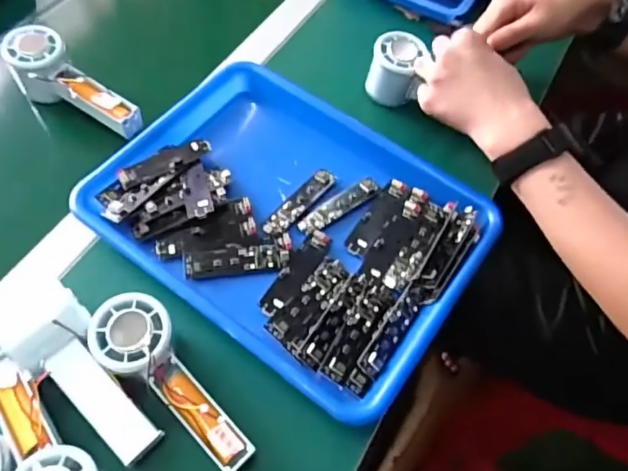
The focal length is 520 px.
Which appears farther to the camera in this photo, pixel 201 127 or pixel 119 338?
pixel 201 127

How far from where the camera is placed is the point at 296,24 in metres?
0.654

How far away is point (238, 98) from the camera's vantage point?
56.8 cm

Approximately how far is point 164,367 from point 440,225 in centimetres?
27.0

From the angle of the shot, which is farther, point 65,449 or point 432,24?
point 432,24

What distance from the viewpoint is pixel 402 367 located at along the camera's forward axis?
41.2cm

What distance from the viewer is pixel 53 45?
1.765 ft

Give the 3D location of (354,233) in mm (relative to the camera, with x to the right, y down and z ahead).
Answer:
(39, -2, 494)

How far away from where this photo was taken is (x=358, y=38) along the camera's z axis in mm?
655

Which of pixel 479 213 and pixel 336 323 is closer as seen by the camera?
pixel 336 323

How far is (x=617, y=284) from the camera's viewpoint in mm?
415

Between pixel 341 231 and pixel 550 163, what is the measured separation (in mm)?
190

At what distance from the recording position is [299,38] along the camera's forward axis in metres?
0.645

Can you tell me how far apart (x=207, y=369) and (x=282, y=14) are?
17.96 inches

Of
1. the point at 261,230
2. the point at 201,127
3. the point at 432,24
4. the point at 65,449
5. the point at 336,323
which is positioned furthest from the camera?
the point at 432,24

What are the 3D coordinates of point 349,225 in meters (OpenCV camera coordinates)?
(0.034, -0.010, 0.497)

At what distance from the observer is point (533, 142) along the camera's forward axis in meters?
0.441

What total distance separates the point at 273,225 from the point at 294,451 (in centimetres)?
20.0

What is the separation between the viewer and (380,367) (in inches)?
16.63

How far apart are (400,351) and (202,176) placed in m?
0.246

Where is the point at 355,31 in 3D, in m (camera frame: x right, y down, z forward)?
(0.052, -0.258, 0.659)

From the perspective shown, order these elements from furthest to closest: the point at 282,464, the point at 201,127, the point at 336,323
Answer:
the point at 201,127, the point at 336,323, the point at 282,464

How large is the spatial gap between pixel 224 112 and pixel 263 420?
32.2 centimetres
